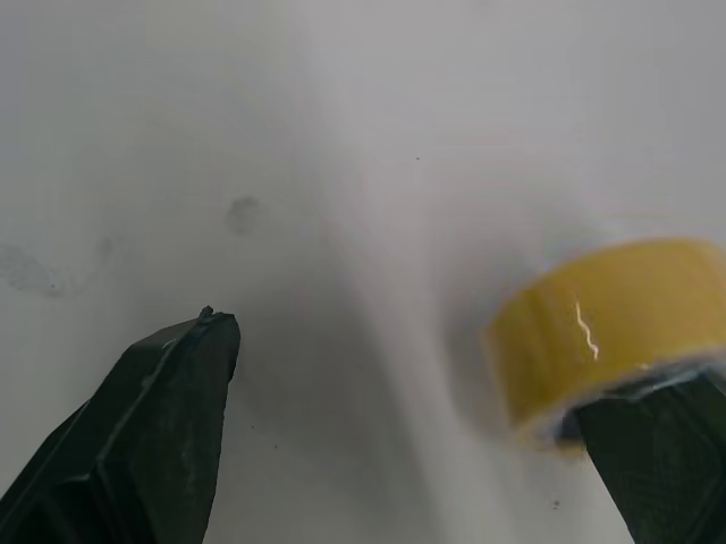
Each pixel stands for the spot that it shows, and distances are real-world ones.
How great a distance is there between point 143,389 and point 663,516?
0.076 metres

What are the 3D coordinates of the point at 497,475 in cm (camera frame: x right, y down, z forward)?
(2.8, 4.2, 9.1)

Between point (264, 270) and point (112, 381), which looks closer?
point (112, 381)

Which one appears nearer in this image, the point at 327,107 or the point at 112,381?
the point at 112,381

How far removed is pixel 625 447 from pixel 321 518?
5.7 cm

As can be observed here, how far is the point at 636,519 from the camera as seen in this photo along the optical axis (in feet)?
0.227

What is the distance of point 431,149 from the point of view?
0.341 feet

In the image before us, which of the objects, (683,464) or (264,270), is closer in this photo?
(683,464)

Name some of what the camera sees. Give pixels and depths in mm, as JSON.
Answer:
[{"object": "yellow tape roll", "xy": [613, 329], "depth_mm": 66}]

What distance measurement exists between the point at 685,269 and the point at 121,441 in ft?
0.278

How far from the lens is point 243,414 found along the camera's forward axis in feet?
0.300

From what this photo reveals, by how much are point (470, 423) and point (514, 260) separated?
37 mm

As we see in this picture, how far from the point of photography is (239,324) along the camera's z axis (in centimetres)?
9.6

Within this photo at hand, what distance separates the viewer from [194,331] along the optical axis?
0.076 metres

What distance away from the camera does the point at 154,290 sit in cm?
9.8

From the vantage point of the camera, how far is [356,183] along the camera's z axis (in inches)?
4.04

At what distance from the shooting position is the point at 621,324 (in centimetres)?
6.6

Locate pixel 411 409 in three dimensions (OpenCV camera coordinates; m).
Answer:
(0.010, 0.029, 0.094)
